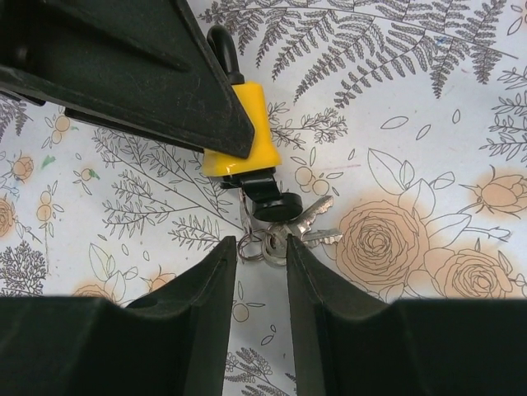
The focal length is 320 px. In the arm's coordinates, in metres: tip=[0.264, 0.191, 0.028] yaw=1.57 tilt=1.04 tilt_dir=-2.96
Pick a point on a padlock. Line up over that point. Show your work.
Padlock: at (257, 107)
Where the gripper would land: (268, 243)
Gap right in the image ≈ 0.009 m (measured parallel to the ground, though from here the point appears left of the landing spot)
Gap up in the image ≈ 0.052 m
Image right, in the arm's axes = (cos(yaw), sin(yaw)) = (cos(1.57), sin(1.57)) = (0.001, 1.000)
Image up, in the arm's axes = (-sin(yaw), cos(yaw)) = (-1.000, 0.001)
Move = gap right · image right + gap up · image up = 0.009 · (0.001, 1.000) + 0.052 · (-1.000, 0.001) = (-0.052, 0.009) m
Target = tip + move = (0.264, 0.191) + (-0.052, 0.009) = (0.212, 0.200) m
Length of the move = √((-0.052)² + 0.009²) = 0.053 m
Already lined up (within 0.02 m)? 0.053 ≥ 0.02, so no
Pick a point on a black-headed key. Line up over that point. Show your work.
Black-headed key: at (276, 202)
Where the gripper would land: (268, 243)
Gap right in the image ≈ 0.011 m
Gap up in the image ≈ 0.017 m
Image right, in the arm's axes = (cos(yaw), sin(yaw)) = (cos(1.57), sin(1.57)) = (0.001, 1.000)
Image up, in the arm's axes = (-sin(yaw), cos(yaw)) = (-1.000, 0.001)
Move = gap right · image right + gap up · image up = 0.011 · (0.001, 1.000) + 0.017 · (-1.000, 0.001) = (-0.017, 0.011) m
Target = tip + move = (0.264, 0.191) + (-0.017, 0.011) = (0.247, 0.202) m
Length of the move = √((-0.017)² + 0.011²) = 0.02025 m
Already lined up (within 0.02 m)? 0.02025 ≥ 0.02, so no
